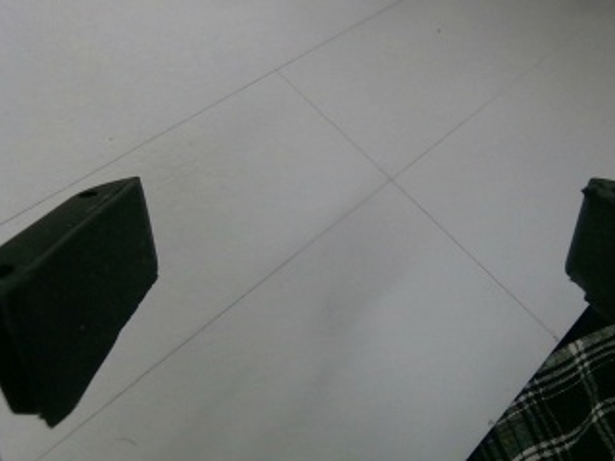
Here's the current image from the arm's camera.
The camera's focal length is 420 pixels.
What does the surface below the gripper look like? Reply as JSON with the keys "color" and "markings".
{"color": "white or light grey", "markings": "thin straight lines"}

Can you tell how far the spot at 602,404 is from the camera (inches)? Leave out the unit.
6.9

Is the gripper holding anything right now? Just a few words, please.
No, nothing

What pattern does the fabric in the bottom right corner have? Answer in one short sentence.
The fabric has a dark plaid pattern with pale crossing lines.

From the camera's point of view, which is nearer: the surface at 60,258 or the surface at 398,237?
surface at 60,258

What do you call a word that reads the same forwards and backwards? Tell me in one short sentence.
A word that reads the same both ways is called a palindrome.

